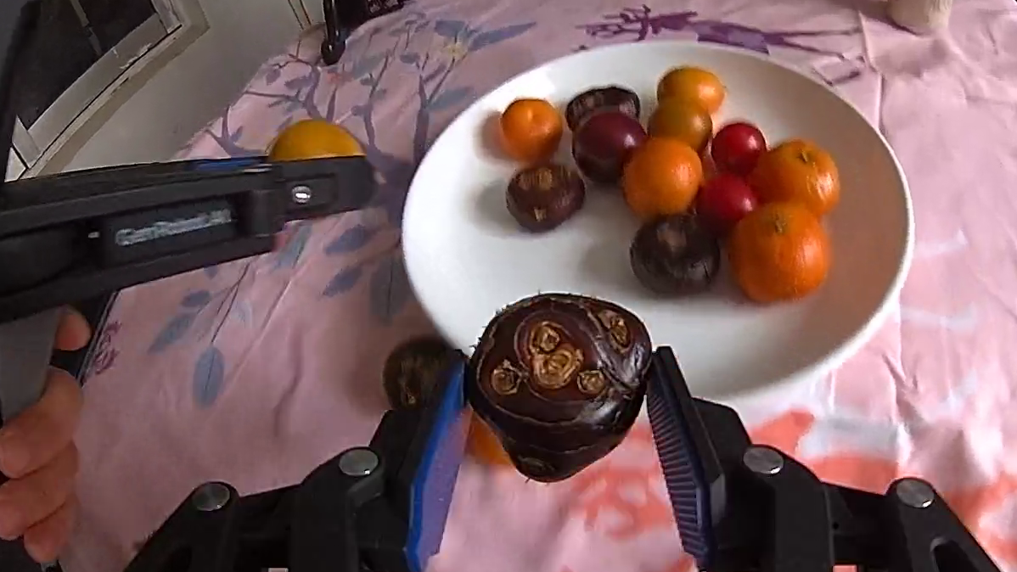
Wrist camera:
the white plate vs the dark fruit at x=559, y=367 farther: The white plate
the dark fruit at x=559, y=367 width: 1.6 inches
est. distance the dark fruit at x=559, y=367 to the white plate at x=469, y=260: 6.4 inches
